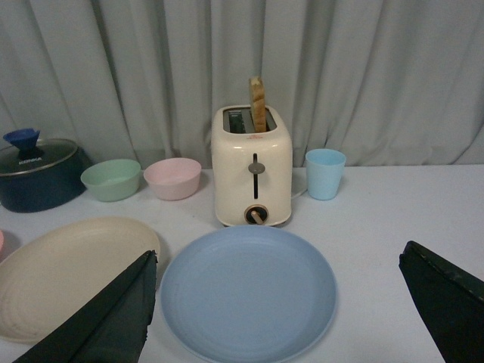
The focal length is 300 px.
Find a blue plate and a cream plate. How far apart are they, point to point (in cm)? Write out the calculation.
Blue plate: at (248, 291), depth ≈ 40.9 cm
Cream plate: at (68, 268), depth ≈ 45.3 cm
Difference across the image ≈ 27.3 cm
Depth difference = 45.3 − 40.9 = 4.4 cm
Total distance = √(difference across the image² + depth difference²) = √(27.3² + 4.4²) = 27.7 cm
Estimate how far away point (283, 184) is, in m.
0.49
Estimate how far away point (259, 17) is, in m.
0.55
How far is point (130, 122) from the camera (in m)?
0.67
